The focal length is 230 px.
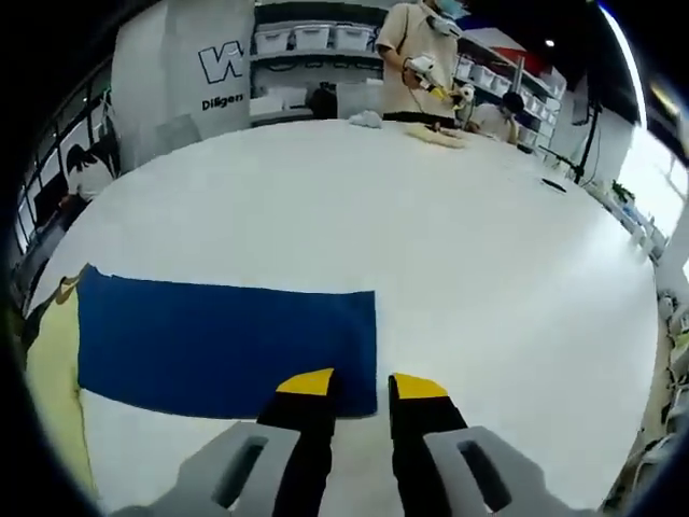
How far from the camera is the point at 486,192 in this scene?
351 mm

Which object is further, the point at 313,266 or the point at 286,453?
the point at 313,266

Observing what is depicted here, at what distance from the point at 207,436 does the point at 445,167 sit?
53.9 cm

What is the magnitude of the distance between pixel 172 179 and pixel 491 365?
644mm

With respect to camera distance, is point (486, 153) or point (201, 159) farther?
point (486, 153)

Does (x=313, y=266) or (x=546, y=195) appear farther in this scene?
(x=546, y=195)

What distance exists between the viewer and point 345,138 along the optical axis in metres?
0.533

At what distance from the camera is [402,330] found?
155 mm

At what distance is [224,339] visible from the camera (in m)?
0.129

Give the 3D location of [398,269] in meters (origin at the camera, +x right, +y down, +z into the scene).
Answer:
(0.036, 0.000, 0.198)

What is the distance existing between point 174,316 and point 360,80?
109.11 inches

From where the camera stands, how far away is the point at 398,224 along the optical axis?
0.814ft

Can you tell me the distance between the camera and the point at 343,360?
0.127 metres

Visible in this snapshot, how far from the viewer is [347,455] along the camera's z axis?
9.5 cm

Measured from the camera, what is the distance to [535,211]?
1.082 feet

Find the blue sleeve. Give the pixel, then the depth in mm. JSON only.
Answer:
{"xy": [221, 346], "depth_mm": 125}

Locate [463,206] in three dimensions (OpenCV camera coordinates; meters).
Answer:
(0.154, -0.093, 0.296)

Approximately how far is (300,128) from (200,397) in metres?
0.783
